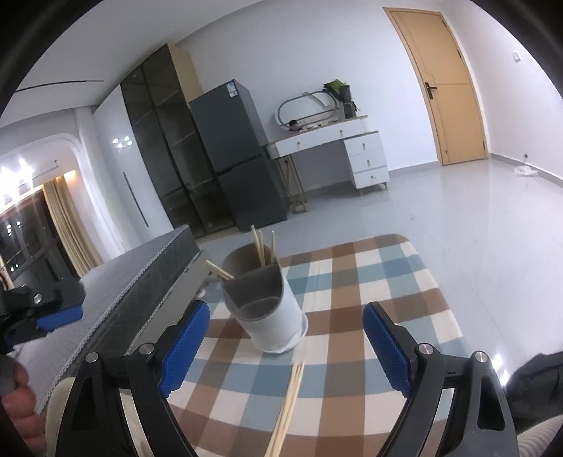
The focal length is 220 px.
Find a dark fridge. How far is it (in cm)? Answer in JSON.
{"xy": [225, 115], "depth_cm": 158.1}
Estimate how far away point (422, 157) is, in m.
2.04
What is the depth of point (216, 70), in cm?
177.7
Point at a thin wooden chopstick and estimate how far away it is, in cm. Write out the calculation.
Pixel: (217, 270)
Endpoints: (205, 262), (231, 279)
Size in the image = √((231 − 205)² + (279 − 262)²) = 31 px
Real size ≈ 5.5 cm
Distance from the camera = focal length × real size ÷ size in the image = 220 × 5.5 ÷ 31 = 39.0 cm
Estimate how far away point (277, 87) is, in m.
1.85
